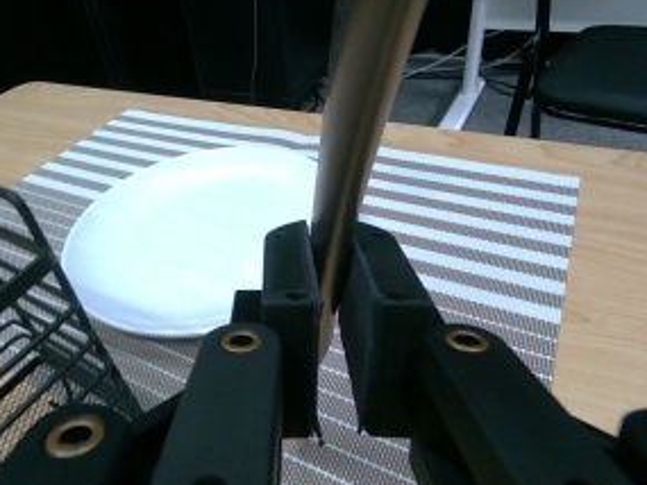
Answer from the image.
Estimate the distance that separates point (160, 89) and point (71, 125). Measure in m.
1.21
Estimate the distance that separates point (269, 80) and point (187, 14). Measure in m.
0.32
Estimate the distance that separates point (450, 386) and point (187, 10). Measure in m.
1.61
how far away is point (160, 89) from the camera in this shot
Measure in m.
1.63
Give me the range from the camera to point (187, 10). Measure in m.
1.44
Is point (71, 125) more distant from the camera than 0.7 m? Write 1 for yes and 0 for no.
0
